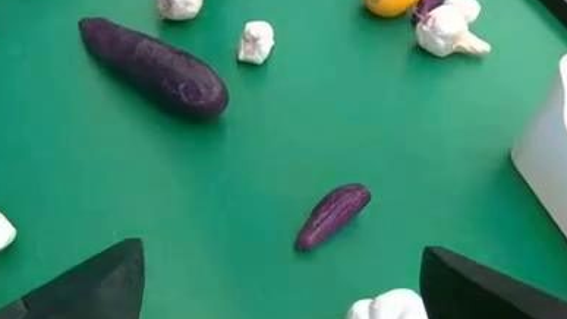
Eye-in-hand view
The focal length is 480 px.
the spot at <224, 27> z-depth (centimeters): 44
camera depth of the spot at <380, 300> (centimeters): 23
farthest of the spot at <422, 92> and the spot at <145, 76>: spot at <422, 92>
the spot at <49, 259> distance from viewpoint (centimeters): 27
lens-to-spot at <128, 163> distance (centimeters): 32
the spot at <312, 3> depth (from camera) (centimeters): 48
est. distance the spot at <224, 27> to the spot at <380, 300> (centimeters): 30
